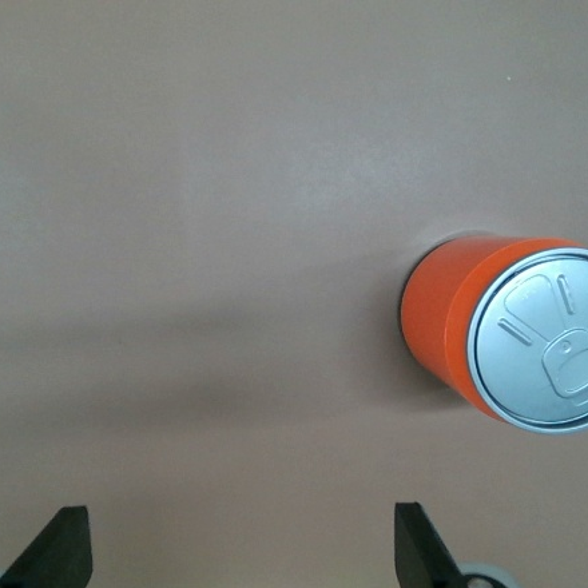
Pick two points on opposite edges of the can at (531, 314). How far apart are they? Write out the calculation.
Real span ~ 16.5 cm
Edge pixels: (496, 417), (559, 238)
Span in pixels = sqrt((559 - 496)**2 + (417 - 238)**2) = 190 px
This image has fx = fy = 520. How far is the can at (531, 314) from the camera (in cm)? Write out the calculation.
Distance = focal length * real span / span in pixels = 520 * 16.5 / 190 = 45.2 cm
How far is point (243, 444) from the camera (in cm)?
66.3
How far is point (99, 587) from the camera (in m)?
0.697
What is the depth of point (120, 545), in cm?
68.6
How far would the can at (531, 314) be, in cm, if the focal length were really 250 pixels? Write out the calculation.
Distance = focal length * real span / span in pixels = 250 * 16.5 / 190 = 21.7 cm
